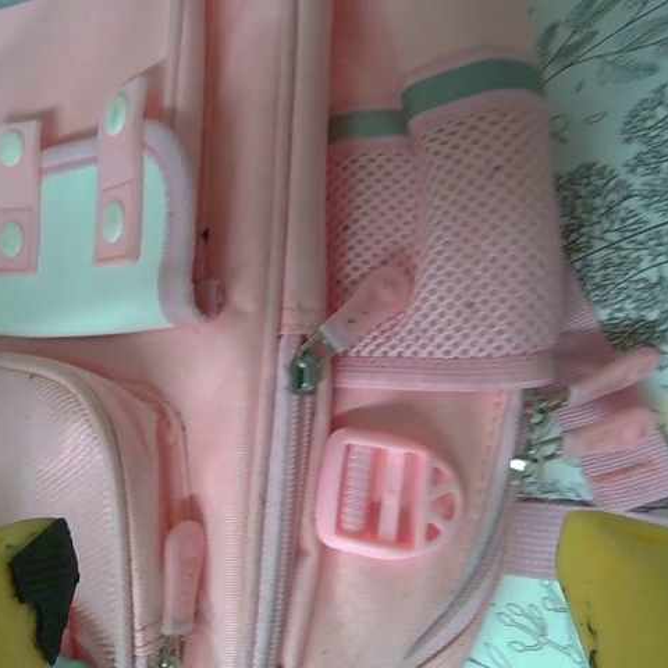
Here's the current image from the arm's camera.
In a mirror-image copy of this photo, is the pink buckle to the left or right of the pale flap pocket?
left
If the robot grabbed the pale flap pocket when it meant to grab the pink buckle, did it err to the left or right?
left
